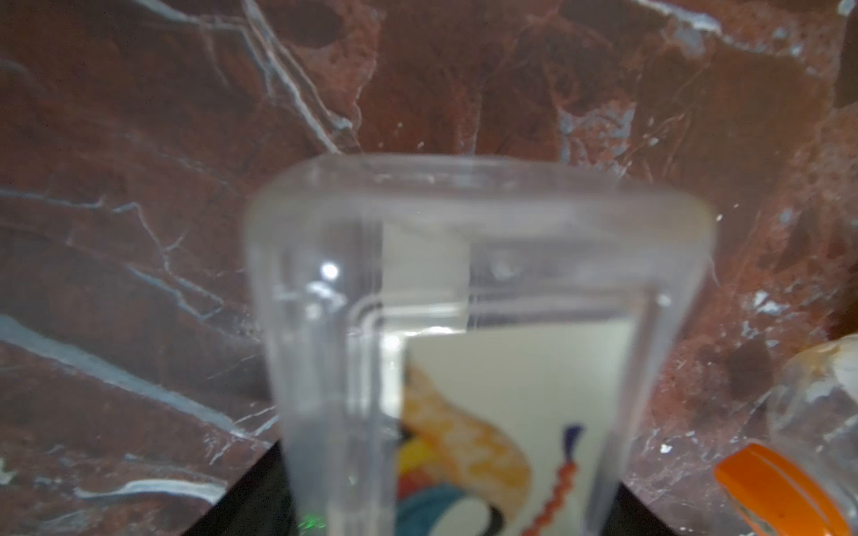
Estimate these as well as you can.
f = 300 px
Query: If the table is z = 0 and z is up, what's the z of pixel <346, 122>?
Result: ~0.0 cm
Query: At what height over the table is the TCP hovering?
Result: ~1.7 cm
